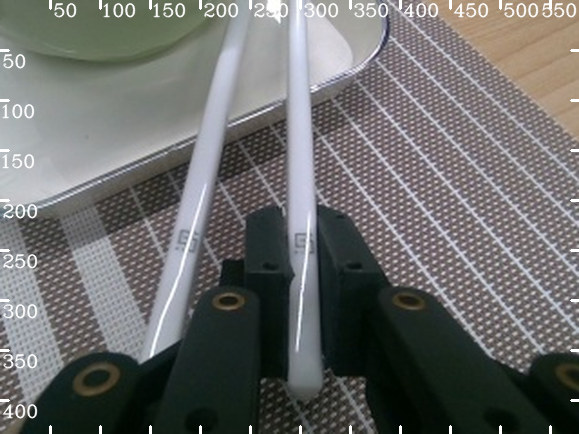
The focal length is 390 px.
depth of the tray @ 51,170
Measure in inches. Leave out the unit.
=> 4.6
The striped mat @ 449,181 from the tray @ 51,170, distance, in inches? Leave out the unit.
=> 5.0
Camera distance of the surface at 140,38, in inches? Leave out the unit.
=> 4.7
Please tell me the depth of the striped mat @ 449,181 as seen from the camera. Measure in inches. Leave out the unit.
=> 5.2
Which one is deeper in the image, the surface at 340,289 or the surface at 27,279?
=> surface at 27,279
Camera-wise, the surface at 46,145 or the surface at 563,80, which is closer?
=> surface at 46,145
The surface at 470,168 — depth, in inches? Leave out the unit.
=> 5.3
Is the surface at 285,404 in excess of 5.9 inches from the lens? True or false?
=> false
